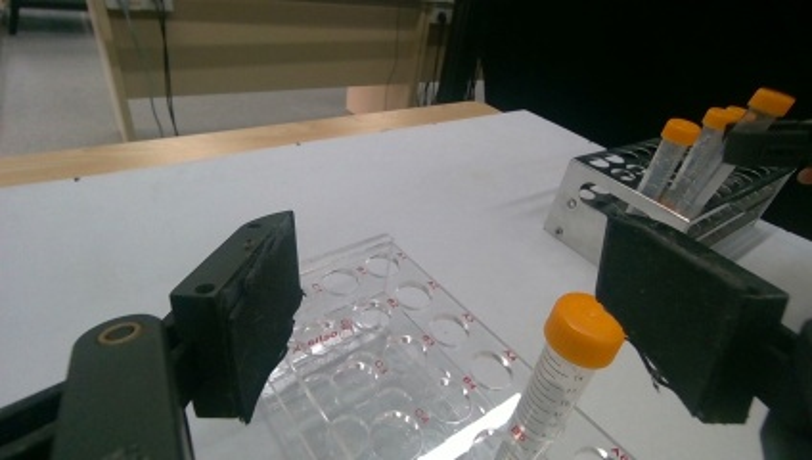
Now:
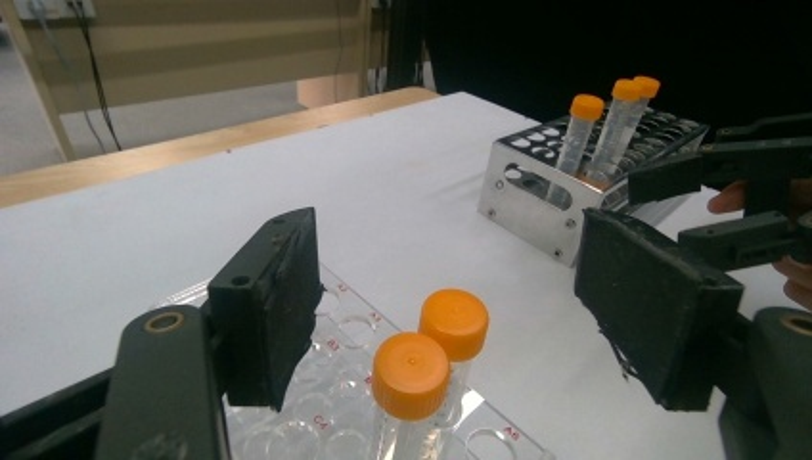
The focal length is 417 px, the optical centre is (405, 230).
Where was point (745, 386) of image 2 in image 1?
on the gripper
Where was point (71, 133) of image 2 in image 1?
[135, 116]
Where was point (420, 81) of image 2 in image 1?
[471, 98]
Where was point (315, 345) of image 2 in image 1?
[407, 339]
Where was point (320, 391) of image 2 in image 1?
[416, 386]
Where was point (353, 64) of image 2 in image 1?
[406, 75]
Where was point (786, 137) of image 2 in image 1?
out of view
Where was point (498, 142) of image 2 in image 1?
[576, 160]
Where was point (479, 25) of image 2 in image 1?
[538, 48]
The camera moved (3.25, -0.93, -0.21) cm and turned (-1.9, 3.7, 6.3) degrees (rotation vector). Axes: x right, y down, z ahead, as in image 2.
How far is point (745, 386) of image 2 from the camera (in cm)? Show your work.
Match in image 1: it moves with the camera, so can't triangulate
Depth ≈ 6.1 cm
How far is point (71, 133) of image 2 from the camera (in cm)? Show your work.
Match in image 1: (135, 116)
Lens distortion: small
With the camera's turn undone = (135, 116) rotated by (1.9, -3.7, -6.3) degrees = (80, 129)
Disparity in x = 80 - 71 = 9 px, too small to triangulate
Depth ≈ 134.4 cm
